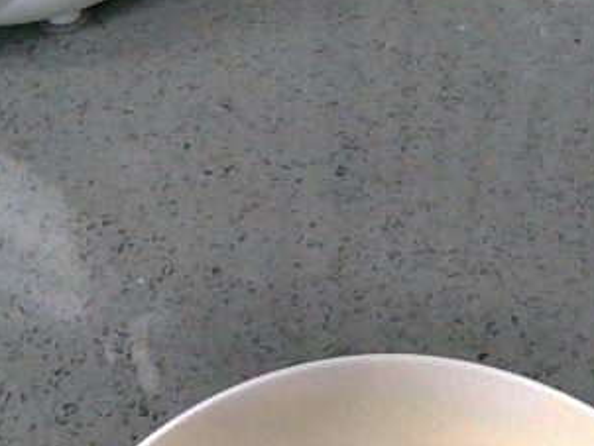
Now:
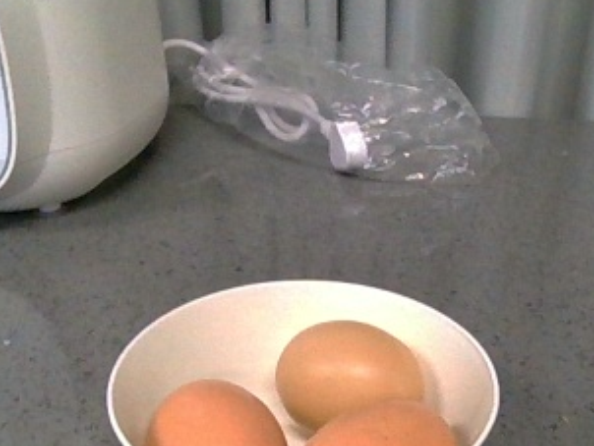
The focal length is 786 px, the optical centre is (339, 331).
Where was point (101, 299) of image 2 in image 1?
[113, 227]
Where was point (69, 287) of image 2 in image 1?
[69, 196]
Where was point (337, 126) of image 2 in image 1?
out of view
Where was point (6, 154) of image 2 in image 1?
out of view
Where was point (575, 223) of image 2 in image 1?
out of view
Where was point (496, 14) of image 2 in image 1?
out of view
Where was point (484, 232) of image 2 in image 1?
out of view
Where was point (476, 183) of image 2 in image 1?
out of view
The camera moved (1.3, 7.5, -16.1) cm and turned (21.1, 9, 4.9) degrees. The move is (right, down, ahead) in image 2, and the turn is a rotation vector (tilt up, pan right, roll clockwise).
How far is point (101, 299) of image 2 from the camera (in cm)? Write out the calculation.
Same point in image 1: (113, 227)
Lens distortion: small
Without the rotation = (113, 227) rotated by (-21.1, -9, -4.9) degrees = (-33, 551)
Shift in y = 551 - 299 = 252 px
Pixels from centre = 551 - 331 = 220 px
Depth = (focal length · move down - pixels from centre · move ahead) / shift = (786 · 7.5 - 220 · (-16.1)) / 252 = (5895 - (-3542)) / 252 = 9437 / 252 = 37.4 cm
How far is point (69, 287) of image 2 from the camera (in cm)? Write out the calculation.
Same point in image 1: (69, 196)
Lens distortion: small
Without the rotation = (69, 196) rotated by (-21.1, -9, -4.9) degrees = (-82, 521)
Shift in y = 521 - 287 = 234 px
Pixels from centre = 521 - 331 = 190 px
Depth = (focal length · move down - pixels from centre · move ahead) / shift = (786 · 7.5 - 190 · (-16.1)) / 234 = (5895 - (-3059)) / 234 = 8954 / 234 = 38.3 cm
